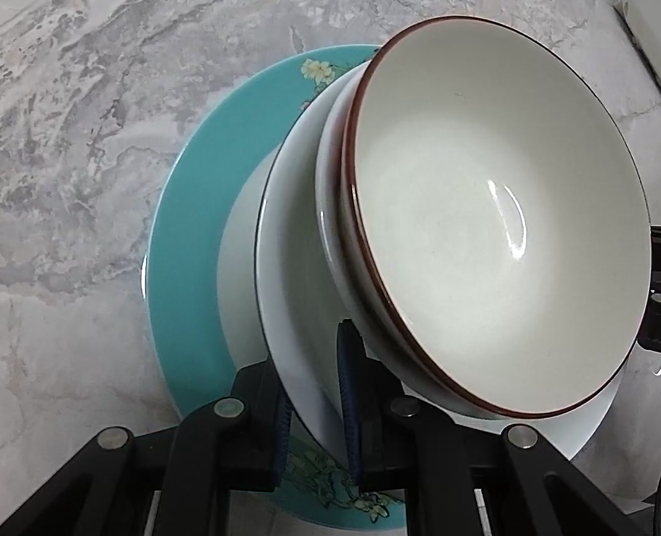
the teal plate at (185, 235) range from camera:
12.1cm
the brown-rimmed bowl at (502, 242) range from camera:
12.4cm
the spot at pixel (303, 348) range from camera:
9.8cm
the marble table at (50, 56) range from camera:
13.3cm
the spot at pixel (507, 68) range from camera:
10.3cm
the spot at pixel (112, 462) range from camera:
5.8cm
